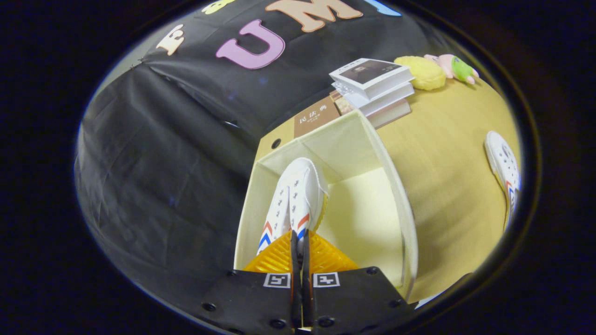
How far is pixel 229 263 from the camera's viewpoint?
0.501 m

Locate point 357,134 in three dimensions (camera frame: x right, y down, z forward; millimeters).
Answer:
(75, -60, 188)

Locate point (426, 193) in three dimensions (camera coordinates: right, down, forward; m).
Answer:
(0.221, 0.041, 0.200)

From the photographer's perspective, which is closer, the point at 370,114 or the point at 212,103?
the point at 370,114

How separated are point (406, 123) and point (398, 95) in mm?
81

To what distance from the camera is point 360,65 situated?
0.341m

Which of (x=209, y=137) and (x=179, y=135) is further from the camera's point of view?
(x=209, y=137)

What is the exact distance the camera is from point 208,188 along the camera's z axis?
1.970 ft

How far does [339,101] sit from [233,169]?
2.081ft

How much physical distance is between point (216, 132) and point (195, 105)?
0.236 meters

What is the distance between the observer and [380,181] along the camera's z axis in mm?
263

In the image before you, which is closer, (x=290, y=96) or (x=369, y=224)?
(x=369, y=224)

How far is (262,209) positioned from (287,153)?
4.19 inches

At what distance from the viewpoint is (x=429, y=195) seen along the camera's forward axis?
195 millimetres

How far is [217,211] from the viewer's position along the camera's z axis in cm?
58.9

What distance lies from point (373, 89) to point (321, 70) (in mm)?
480

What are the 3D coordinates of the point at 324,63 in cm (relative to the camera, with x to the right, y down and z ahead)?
(10.9, -60.1, 53.4)

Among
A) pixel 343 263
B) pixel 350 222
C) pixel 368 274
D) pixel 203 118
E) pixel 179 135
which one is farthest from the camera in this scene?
pixel 203 118

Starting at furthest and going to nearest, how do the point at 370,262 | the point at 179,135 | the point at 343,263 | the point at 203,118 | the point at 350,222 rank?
1. the point at 203,118
2. the point at 179,135
3. the point at 350,222
4. the point at 370,262
5. the point at 343,263

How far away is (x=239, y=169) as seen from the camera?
2.592 feet

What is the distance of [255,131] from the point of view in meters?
0.858

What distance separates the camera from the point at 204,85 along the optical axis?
573 millimetres

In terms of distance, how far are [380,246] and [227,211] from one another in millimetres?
640
